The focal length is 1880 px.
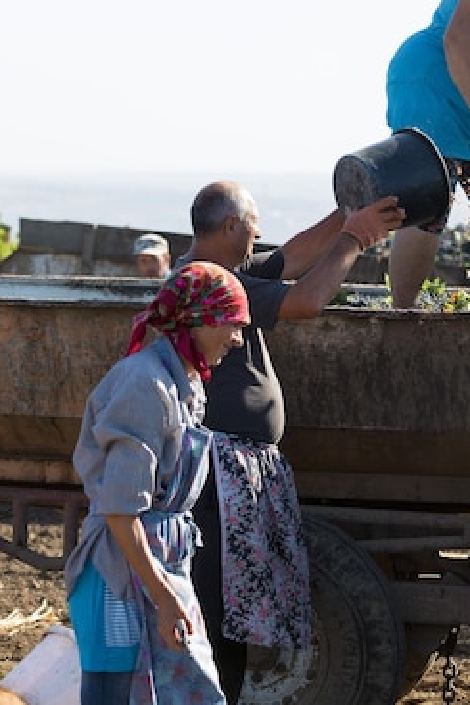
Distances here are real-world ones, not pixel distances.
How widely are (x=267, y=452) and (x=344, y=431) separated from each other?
0.46 metres

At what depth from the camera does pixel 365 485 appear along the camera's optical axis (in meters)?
6.51

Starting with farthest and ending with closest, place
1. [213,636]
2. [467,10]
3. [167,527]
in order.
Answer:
[467,10]
[213,636]
[167,527]

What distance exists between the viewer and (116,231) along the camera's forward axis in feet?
49.0

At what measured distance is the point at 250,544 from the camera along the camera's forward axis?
5.93 m

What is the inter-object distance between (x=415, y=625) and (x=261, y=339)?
3.97ft

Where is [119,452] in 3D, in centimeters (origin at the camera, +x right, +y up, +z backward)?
(-28, -24, -451)

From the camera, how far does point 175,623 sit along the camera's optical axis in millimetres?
4572

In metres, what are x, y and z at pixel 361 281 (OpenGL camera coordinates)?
(0.80, 0.45, -11.90)

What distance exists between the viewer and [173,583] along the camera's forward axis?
4.63 metres

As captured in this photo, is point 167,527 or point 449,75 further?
point 449,75

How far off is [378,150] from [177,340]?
1.65 metres

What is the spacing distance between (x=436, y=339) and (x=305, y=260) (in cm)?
52

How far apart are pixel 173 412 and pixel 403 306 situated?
8.96ft

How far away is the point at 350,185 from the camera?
605 centimetres

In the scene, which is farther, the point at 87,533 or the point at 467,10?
the point at 467,10

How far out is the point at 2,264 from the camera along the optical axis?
15.0 metres

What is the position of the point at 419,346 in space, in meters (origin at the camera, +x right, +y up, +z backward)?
(0.61, 0.02, -6.22)

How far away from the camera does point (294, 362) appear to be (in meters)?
6.38

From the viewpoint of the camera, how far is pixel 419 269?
23.4ft

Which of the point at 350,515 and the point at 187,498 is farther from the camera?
the point at 350,515

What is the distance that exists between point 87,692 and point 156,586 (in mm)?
349

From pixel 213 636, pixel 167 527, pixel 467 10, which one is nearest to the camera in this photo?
pixel 167 527
